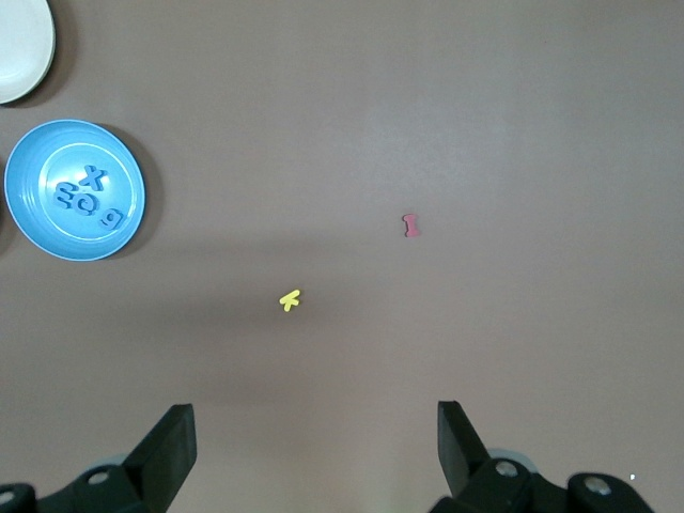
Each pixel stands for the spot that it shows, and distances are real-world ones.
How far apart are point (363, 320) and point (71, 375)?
0.473 m

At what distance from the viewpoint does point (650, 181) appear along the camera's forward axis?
0.583 meters

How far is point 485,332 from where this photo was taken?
0.625 meters

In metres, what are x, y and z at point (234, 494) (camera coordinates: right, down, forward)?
(-0.182, 0.392, 0.680)

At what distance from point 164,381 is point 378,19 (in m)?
0.621

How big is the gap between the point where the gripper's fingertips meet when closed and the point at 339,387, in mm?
501

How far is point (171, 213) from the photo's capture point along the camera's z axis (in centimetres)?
60.5

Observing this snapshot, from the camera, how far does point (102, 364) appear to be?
2.120 feet

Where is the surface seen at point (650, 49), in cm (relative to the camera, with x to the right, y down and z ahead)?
(41.4, -28.2, 55.4)

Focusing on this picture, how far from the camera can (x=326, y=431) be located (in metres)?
0.657

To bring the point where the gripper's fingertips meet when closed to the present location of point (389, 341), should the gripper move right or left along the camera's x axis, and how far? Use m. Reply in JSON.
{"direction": "right", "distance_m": 0.080}

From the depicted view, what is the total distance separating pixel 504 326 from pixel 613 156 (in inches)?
11.27

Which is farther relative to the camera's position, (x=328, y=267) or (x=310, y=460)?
(x=310, y=460)

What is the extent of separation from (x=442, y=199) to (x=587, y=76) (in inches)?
10.04

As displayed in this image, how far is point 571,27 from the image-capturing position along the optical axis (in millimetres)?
552

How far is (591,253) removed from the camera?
602 millimetres

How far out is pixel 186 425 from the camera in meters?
0.142

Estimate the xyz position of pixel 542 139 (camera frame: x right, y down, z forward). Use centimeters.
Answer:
(27.8, -16.7, 57.6)

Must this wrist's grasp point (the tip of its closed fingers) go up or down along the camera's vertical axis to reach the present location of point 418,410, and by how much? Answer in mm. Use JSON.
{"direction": "down", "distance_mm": 180}

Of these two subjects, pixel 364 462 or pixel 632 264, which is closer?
pixel 632 264

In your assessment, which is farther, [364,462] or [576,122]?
[364,462]

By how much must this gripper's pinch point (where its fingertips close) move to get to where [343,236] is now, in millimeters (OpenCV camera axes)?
(10, -91, 441)

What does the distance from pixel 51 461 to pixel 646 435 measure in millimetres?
962

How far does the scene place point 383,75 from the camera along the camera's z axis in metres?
0.567

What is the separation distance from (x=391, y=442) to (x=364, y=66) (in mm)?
568
